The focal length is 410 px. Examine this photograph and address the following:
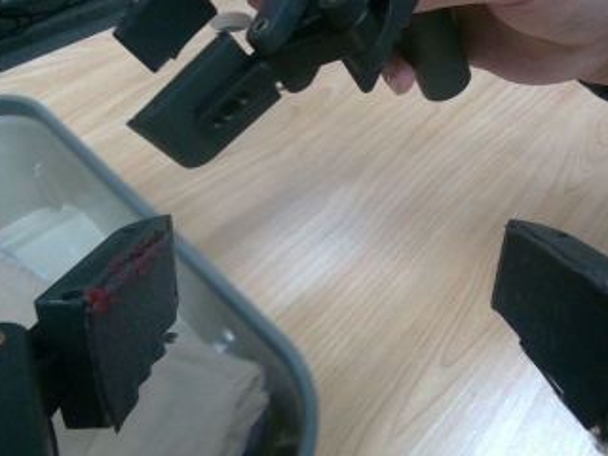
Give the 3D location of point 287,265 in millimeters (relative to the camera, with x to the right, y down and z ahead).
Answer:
(-11, 25, 275)

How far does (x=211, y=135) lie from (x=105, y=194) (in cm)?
12.6

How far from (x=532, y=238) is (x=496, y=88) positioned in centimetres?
37.1

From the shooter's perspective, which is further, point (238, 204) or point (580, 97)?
point (580, 97)

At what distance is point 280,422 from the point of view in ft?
0.560

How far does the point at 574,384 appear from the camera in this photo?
76 mm

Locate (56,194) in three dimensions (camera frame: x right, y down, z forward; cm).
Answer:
(-17.6, -2.4, 28.9)

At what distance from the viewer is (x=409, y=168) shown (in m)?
0.333

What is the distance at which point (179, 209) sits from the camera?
30.1cm

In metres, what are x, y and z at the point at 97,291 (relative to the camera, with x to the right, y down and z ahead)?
(-0.033, 0.010, 0.066)

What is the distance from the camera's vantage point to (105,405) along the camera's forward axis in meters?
0.066

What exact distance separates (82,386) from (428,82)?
0.181 metres

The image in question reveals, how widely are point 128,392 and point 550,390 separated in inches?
9.33

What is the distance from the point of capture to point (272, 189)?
1.038 feet

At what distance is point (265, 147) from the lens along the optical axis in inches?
13.58

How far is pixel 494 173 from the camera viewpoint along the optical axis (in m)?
0.331

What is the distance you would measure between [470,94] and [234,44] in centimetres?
34.5

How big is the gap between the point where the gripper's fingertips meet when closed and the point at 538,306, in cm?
5.0

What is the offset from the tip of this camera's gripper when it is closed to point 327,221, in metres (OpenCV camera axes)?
(0.009, -0.012, 0.184)

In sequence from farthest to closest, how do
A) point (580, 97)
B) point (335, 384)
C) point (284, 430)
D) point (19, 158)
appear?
point (580, 97) > point (19, 158) > point (335, 384) > point (284, 430)

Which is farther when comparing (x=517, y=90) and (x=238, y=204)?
(x=517, y=90)

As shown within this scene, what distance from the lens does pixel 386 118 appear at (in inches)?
14.57

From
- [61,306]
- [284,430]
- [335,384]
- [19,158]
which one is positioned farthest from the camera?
[19,158]

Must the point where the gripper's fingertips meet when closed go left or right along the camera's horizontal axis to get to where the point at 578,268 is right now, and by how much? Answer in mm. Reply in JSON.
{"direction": "right", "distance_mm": 42}

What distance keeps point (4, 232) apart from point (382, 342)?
263mm

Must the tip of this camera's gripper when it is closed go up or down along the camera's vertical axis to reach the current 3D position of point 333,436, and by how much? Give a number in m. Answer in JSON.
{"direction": "down", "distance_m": 0.100}

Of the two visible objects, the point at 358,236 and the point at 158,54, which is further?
the point at 358,236
